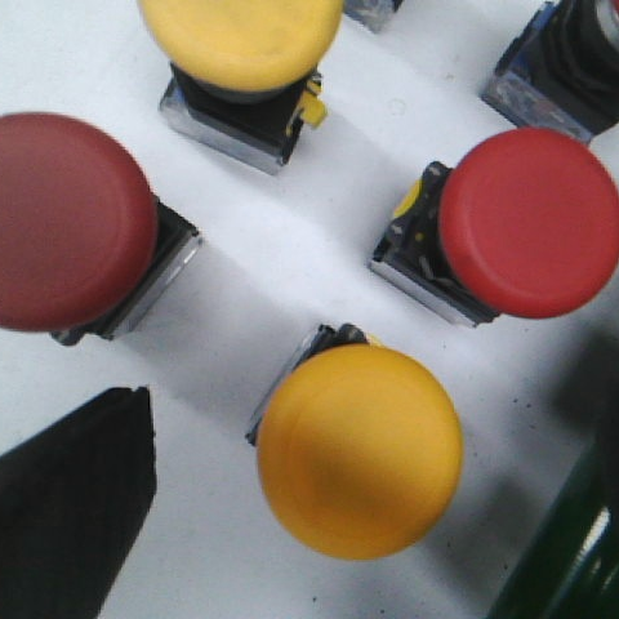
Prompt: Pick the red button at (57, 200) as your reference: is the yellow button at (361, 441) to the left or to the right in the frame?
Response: Right.

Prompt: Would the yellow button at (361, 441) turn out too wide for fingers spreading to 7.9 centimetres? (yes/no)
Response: No.

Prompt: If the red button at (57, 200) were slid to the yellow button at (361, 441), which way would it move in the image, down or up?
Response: Down.

